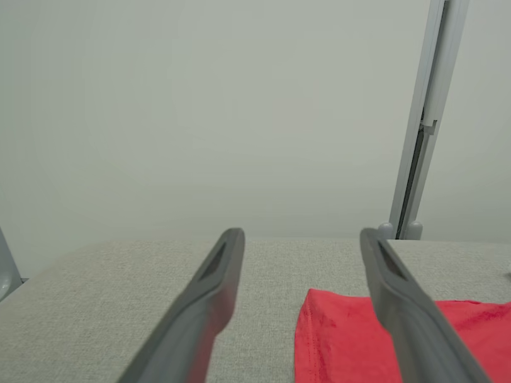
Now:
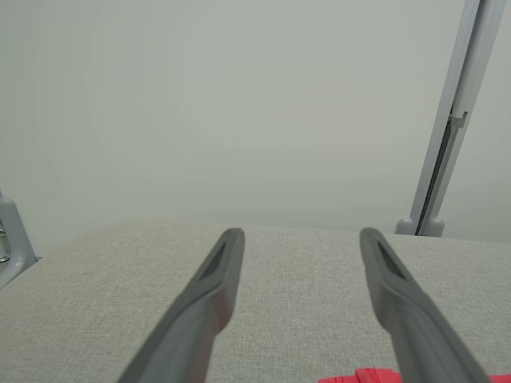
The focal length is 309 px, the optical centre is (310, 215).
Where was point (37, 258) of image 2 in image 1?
[23, 279]
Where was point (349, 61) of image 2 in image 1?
[322, 77]
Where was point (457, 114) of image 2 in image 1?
[428, 122]
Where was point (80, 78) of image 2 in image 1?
[62, 101]
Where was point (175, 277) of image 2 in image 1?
[159, 290]
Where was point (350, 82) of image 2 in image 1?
[325, 96]
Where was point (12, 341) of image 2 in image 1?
[6, 357]
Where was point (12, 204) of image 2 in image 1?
out of view
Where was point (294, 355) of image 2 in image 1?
[271, 355]
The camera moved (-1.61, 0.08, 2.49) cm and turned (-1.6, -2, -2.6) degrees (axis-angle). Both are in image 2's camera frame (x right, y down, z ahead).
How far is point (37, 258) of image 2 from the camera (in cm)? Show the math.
Same point in image 1: (23, 279)
Lens distortion: too large to triangulate
Depth by eye ≈ 80.7 cm
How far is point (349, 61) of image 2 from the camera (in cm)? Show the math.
Same point in image 1: (322, 77)
Lens distortion: small
Corrected for the turn = (322, 77) rotated by (1.6, 2, 2.6) degrees = (340, 67)
Shift in x = 340 − 349 = -9 px, too small to triangulate
Depth by eye ≈ 61.5 cm
